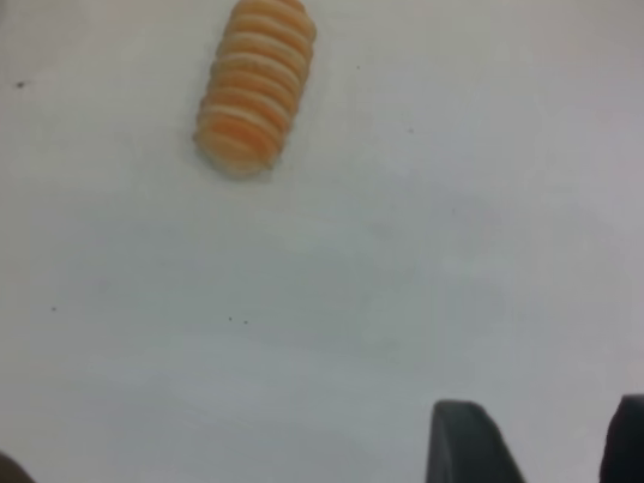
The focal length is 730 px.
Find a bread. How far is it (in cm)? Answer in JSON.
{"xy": [252, 80], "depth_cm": 48.1}
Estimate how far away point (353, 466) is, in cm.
42.0
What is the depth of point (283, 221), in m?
0.49
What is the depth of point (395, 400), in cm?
43.9
